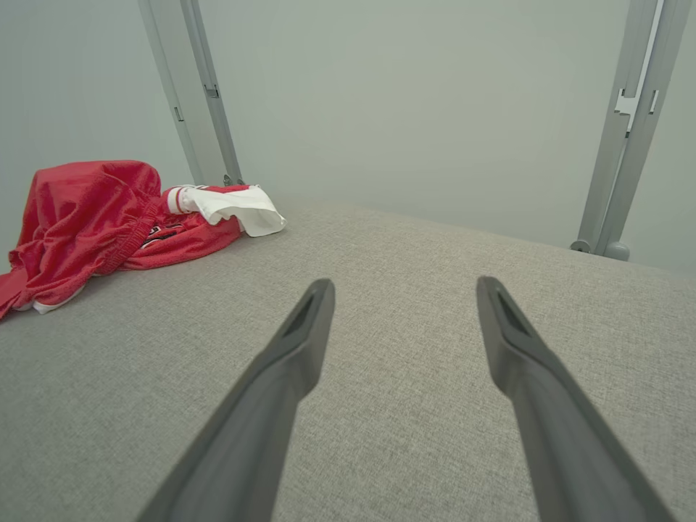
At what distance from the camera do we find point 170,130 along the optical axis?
917 mm

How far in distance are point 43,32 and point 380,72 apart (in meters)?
0.634

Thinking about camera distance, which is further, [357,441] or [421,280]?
[421,280]

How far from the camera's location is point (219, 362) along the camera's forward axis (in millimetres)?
269

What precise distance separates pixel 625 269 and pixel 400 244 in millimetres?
218

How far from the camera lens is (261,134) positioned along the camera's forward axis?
3.024 ft

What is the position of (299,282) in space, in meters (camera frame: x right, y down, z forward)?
(-0.044, 0.020, 0.339)

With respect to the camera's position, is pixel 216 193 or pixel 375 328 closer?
pixel 375 328

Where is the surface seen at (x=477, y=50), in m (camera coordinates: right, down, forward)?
(0.203, -0.333, 0.536)

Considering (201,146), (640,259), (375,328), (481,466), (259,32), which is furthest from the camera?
(201,146)

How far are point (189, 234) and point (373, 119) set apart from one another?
0.458 m

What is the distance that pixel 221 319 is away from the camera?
1.017ft

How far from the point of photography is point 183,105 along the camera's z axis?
36.51 inches

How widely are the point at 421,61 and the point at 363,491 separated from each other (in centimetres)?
63.3

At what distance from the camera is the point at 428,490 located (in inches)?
6.83

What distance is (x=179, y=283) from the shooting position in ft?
1.203

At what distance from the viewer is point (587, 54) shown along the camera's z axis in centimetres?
45.2

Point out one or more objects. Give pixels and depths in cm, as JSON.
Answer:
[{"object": "garment", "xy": [103, 225], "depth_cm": 39.5}]
